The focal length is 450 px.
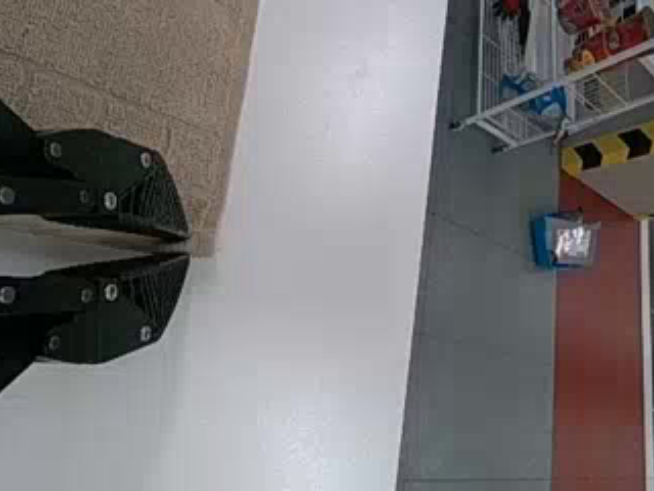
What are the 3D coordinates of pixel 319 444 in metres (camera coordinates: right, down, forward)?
(-0.004, 0.108, 0.240)

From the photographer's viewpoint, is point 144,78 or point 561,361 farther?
point 561,361

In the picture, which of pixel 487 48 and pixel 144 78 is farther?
pixel 487 48

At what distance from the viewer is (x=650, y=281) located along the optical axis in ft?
8.027

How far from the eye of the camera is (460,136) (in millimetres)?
1620

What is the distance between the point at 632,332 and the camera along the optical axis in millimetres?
2240

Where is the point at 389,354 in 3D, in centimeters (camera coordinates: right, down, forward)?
(3.9, 6.8, 27.4)

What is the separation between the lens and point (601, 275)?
2.123 m

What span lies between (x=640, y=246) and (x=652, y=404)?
0.842 metres

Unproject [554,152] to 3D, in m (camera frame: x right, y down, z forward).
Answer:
(1.047, -0.427, 2.001)

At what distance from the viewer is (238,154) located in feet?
0.783

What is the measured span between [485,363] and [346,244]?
4.758 feet

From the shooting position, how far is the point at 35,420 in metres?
0.175

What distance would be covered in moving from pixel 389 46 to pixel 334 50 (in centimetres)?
5.0

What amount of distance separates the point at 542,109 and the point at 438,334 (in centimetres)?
80.2

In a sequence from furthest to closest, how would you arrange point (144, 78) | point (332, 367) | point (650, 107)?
point (650, 107)
point (332, 367)
point (144, 78)

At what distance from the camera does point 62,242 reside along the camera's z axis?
187 millimetres

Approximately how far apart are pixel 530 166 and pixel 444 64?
0.598 m

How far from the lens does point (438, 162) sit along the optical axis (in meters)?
1.528

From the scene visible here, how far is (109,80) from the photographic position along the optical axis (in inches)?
7.87

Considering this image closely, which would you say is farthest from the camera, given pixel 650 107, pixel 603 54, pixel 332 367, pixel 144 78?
pixel 650 107

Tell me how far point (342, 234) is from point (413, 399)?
47.37 inches

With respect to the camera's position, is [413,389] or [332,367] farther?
[413,389]
